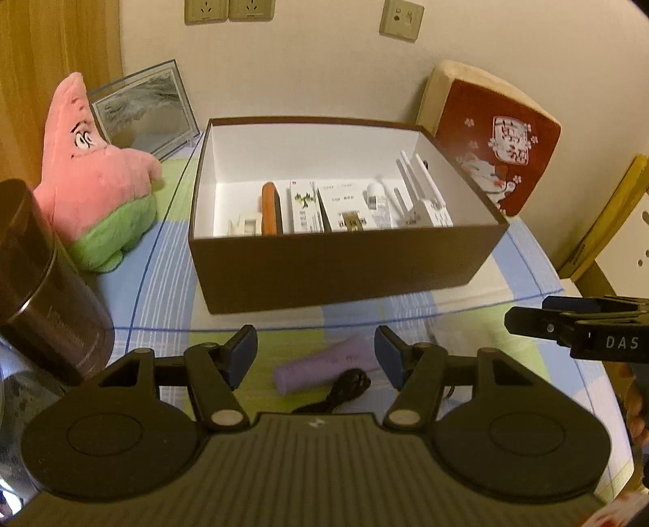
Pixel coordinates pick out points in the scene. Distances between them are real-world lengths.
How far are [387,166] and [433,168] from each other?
0.294 ft

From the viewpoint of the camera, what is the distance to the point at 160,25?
0.383m

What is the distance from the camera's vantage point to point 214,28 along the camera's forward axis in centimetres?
41.9

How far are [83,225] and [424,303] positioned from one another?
0.405 metres

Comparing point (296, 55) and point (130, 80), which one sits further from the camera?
point (296, 55)

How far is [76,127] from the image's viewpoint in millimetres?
248

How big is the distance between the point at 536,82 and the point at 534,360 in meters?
0.717

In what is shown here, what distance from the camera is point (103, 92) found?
13.04 inches

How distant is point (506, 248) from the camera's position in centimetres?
44.7

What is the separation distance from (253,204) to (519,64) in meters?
0.731

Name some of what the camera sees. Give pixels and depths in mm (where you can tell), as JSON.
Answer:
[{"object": "brown box", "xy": [337, 276], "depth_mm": 295}, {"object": "orange case", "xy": [271, 209], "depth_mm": 375}, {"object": "dark cylindrical tin", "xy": [45, 292]}, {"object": "white router", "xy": [426, 207], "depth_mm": 366}, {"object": "black cord", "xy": [349, 385]}, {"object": "purple box", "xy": [325, 367], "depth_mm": 269}]

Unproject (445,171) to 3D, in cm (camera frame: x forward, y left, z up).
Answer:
(40.7, -19.2, 12.7)

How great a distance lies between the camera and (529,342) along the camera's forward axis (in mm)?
327

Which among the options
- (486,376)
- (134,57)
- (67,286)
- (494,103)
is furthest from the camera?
(134,57)

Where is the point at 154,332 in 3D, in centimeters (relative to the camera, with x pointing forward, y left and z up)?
(28.4, 17.4, -8.0)

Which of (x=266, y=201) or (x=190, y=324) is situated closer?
(x=190, y=324)

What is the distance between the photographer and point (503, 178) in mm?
458

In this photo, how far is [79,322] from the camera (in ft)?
0.667
